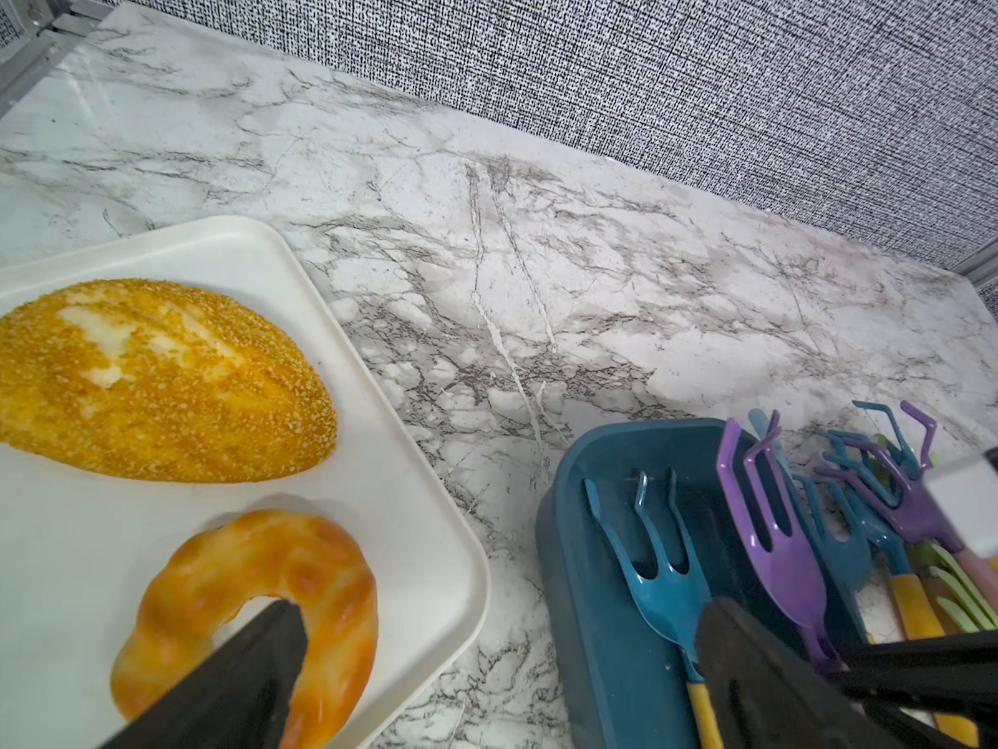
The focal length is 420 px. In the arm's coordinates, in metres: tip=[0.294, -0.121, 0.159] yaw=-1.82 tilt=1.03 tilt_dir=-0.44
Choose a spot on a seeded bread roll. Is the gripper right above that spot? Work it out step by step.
Seeded bread roll: pixel (133, 378)
Spot straight below the gripper: (409, 635)
Gap right in the image ≈ -0.138 m
Gap up in the image ≈ 0.092 m
Image right, in the arm's axes = (cos(yaw), sin(yaw)) = (cos(-1.82), sin(-1.82)) = (-0.247, -0.969)
Image up, in the arm's axes = (-sin(yaw), cos(yaw)) = (0.969, -0.247)
Move = gap right × image right + gap up × image up = -0.138 × (-0.247, -0.969) + 0.092 × (0.969, -0.247) = (0.123, 0.111) m
Target = tip + move = (0.294, -0.121) + (0.123, 0.111) = (0.417, -0.010) m
Distance to move = √(0.123² + 0.111²) = 0.166 m
Lined up (within 0.02 m)? 0.166 ≥ 0.02, so no
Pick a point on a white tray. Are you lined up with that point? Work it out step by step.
White tray: pixel (25, 547)
Spot straight below the gripper: (409, 635)
Gap right in the image ≈ -0.178 m
Gap up in the image ≈ 0.032 m
Image right, in the arm's axes = (cos(yaw), sin(yaw)) = (cos(-1.82), sin(-1.82)) = (-0.247, -0.969)
Image up, in the arm's axes = (-sin(yaw), cos(yaw)) = (0.969, -0.247)
Move = gap right × image right + gap up × image up = -0.178 × (-0.247, -0.969) + 0.032 × (0.969, -0.247) = (0.075, 0.165) m
Target = tip + move = (0.294, -0.121) + (0.075, 0.165) = (0.369, 0.044) m
Distance to move = √(0.075² + 0.165²) = 0.181 m
Lined up (within 0.02 m)? 0.181 ≥ 0.02, so no
